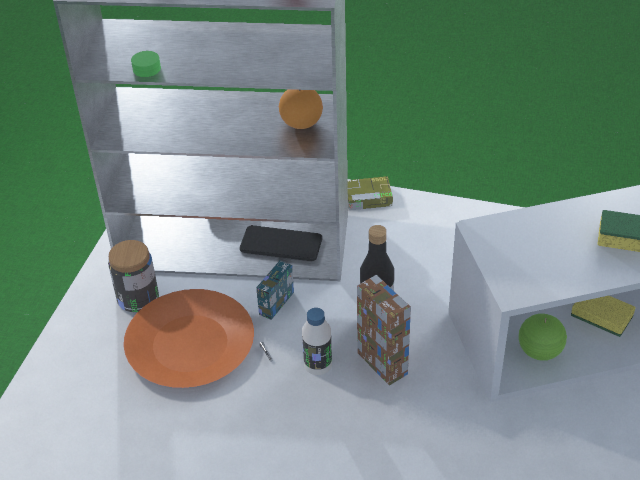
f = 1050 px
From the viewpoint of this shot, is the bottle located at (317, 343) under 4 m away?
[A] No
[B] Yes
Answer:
B
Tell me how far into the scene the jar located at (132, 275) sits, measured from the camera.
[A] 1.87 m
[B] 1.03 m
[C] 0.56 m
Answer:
A
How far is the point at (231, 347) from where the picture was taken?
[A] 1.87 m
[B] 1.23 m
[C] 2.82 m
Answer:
A
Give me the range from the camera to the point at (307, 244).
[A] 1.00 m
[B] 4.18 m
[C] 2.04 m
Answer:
C
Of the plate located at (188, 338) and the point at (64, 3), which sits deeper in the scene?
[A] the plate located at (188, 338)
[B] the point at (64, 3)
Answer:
A
